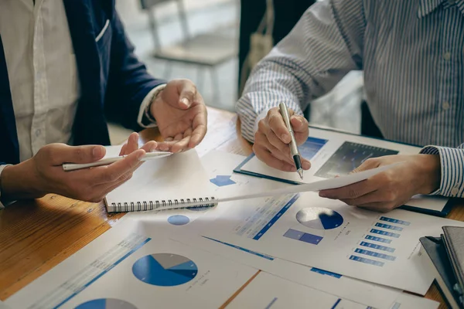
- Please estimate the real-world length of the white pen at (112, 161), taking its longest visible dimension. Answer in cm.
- I'd guess 13.5 centimetres.
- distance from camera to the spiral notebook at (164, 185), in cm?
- The spiral notebook at (164, 185) sits about 104.0 centimetres away.
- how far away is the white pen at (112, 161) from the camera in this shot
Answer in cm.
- Looks like 97.8 centimetres.
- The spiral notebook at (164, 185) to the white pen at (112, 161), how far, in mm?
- Looks like 91 millimetres.
